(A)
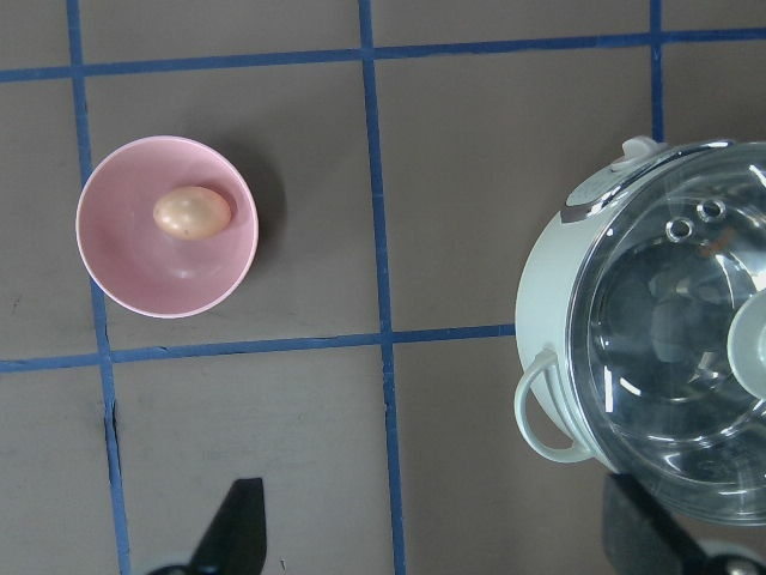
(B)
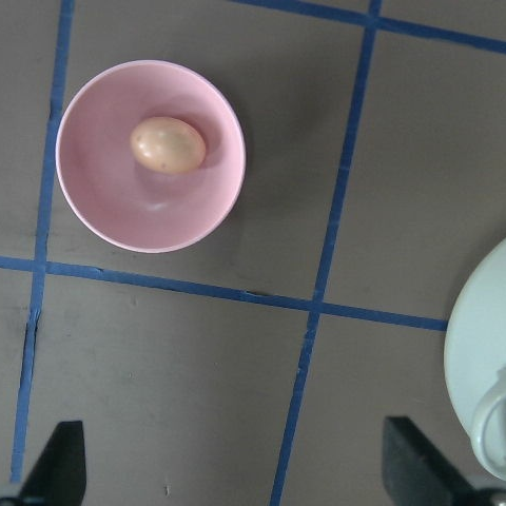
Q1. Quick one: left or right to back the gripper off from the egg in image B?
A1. right

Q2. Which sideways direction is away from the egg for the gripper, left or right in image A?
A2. right

